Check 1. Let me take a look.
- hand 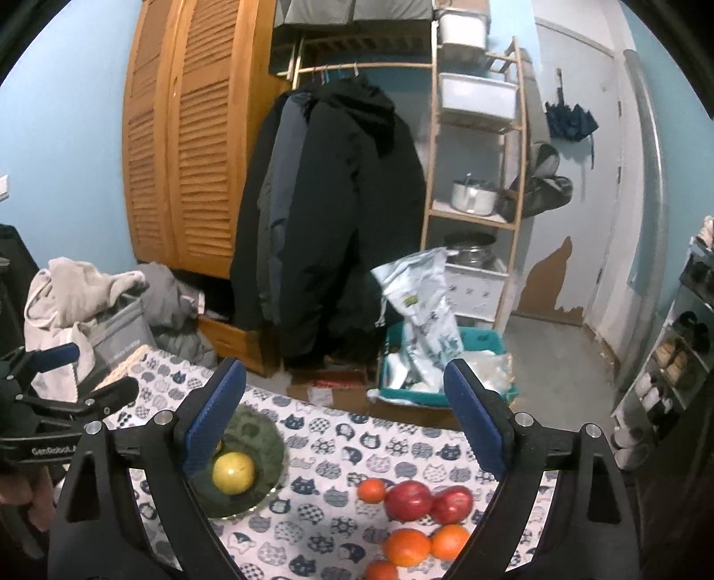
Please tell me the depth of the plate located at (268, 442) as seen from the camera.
Looks like 0.440 meters.
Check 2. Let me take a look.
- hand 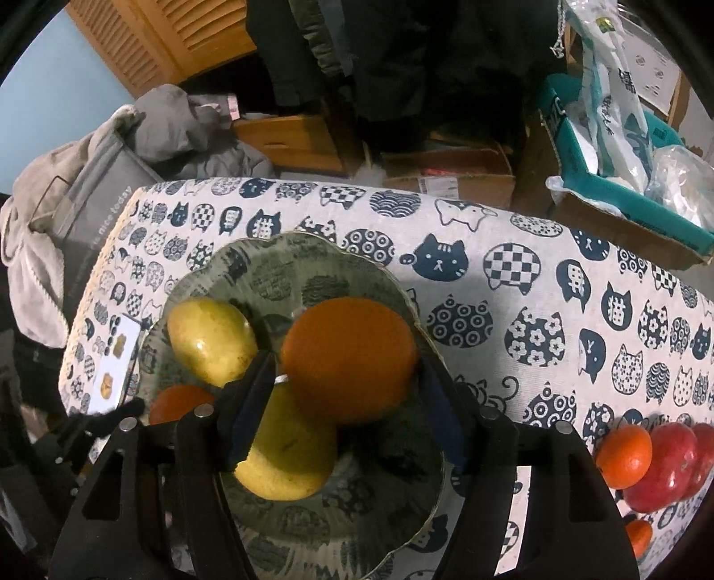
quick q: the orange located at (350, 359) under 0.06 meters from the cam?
No.
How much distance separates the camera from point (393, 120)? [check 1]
The depth is 0.692 meters.
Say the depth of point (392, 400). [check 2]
Roughly 0.099 meters from the viewpoint.
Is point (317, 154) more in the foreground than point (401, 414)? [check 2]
No.
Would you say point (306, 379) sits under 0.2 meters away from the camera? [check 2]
Yes.
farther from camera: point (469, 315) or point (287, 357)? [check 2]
Point (469, 315), by depth.
